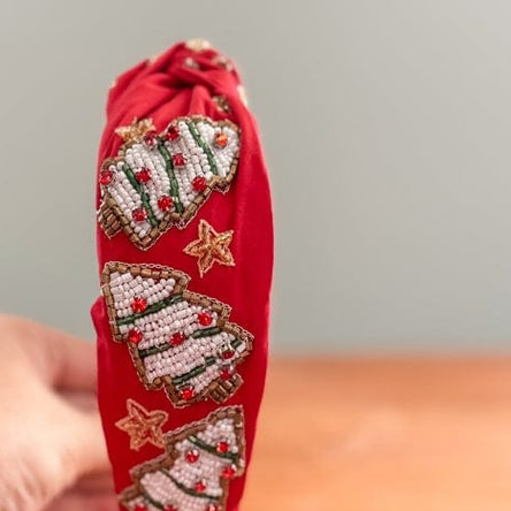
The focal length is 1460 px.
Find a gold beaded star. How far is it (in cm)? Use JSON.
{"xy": [211, 248], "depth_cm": 35.4}
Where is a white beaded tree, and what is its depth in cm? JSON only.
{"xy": [188, 481], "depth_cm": 37.9}
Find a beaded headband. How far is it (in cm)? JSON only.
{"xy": [180, 309], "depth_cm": 35.8}
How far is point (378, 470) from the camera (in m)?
0.499
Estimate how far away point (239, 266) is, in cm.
35.6
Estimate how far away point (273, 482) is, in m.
0.492
